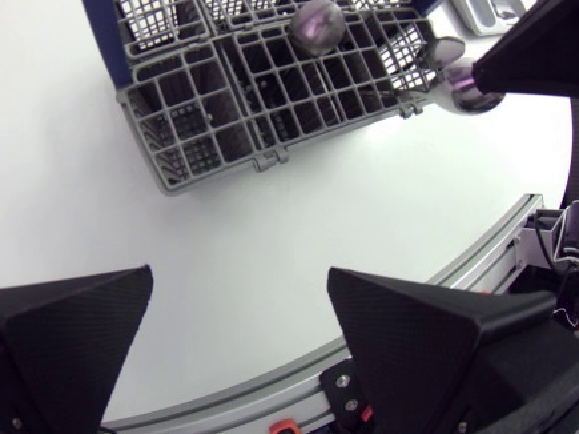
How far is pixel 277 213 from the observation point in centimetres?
28.0

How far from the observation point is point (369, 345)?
0.077 m

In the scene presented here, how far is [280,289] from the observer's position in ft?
0.939

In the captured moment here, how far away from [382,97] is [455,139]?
22.3 cm

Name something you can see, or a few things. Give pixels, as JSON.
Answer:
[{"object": "utensil", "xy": [466, 85]}]

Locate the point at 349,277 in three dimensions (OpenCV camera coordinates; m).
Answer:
(0.019, 0.019, 0.093)

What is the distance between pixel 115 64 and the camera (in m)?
0.105

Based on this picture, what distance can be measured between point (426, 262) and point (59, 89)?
1.455 ft

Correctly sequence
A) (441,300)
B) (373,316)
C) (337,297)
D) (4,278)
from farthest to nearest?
(4,278), (337,297), (373,316), (441,300)

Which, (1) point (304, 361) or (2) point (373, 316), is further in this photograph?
(1) point (304, 361)

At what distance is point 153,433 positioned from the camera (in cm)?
22.6

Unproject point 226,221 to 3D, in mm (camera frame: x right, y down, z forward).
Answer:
(-56, 4, 268)

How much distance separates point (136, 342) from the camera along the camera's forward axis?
25.1cm

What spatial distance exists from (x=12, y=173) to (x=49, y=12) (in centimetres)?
18.9

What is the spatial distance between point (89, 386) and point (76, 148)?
0.246m

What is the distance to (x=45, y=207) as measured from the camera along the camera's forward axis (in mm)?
218

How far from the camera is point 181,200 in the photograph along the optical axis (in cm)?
25.5
